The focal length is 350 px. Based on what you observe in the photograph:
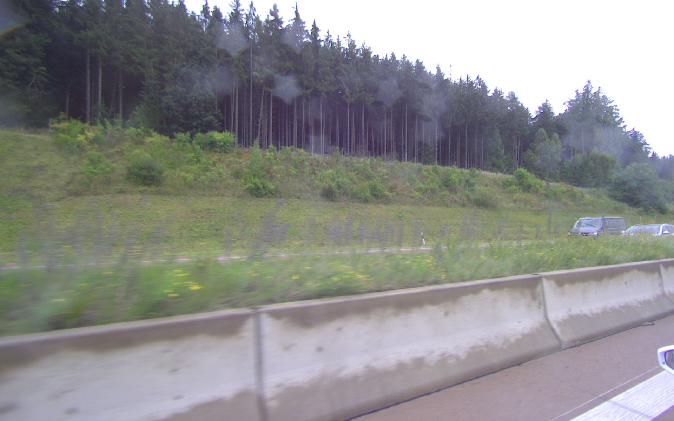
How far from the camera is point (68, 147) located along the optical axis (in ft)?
102

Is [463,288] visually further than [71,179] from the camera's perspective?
No

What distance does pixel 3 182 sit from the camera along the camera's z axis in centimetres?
2404

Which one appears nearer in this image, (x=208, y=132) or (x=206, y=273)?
(x=206, y=273)

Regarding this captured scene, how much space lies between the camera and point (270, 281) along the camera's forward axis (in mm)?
2845

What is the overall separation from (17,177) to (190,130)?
2135 cm

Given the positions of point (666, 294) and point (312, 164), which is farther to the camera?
point (312, 164)

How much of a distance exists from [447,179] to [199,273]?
51.4 metres

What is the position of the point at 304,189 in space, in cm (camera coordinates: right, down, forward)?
(-372, -236, 3670)

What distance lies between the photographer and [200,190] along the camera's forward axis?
30455 mm

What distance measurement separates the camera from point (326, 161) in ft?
156

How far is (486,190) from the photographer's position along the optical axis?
47.7 meters

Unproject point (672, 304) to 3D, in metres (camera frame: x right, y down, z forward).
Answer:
(5.59, 1.47, 5.81)

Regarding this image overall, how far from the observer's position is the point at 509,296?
3.83 metres

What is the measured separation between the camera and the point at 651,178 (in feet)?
250

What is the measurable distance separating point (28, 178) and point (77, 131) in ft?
28.7

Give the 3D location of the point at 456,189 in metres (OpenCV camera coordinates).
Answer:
(16.31, -3.11, 48.37)

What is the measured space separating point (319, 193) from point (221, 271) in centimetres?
3379

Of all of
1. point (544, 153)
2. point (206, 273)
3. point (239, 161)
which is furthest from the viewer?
point (544, 153)

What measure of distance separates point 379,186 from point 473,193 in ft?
51.9

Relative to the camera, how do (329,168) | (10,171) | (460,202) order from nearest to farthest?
1. (10,171)
2. (329,168)
3. (460,202)

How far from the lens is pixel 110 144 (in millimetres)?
34837

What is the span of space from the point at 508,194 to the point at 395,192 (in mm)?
24365
